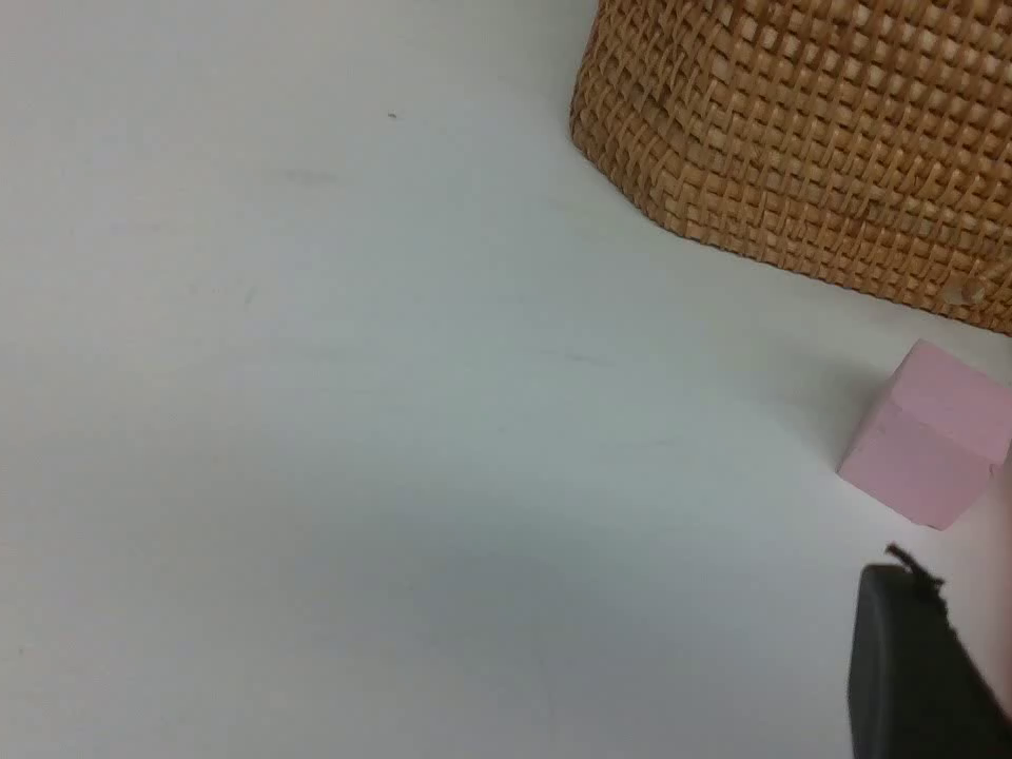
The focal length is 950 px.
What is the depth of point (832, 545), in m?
0.262
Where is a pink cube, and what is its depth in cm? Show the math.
Position in the image: (934, 433)
Edges: (893, 508), (975, 370)
Size in pixels = sqrt((975 - 893)^2 + (508 - 370)^2) = 161 px
Physical size: about 4.6 cm
Distance from the camera = focal length * physical size / size in pixels = 950 * 4.6 / 161 = 27.1 cm
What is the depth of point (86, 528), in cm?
19.7
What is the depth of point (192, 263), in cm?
25.4
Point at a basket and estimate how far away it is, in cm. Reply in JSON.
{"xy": [925, 149], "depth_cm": 30.4}
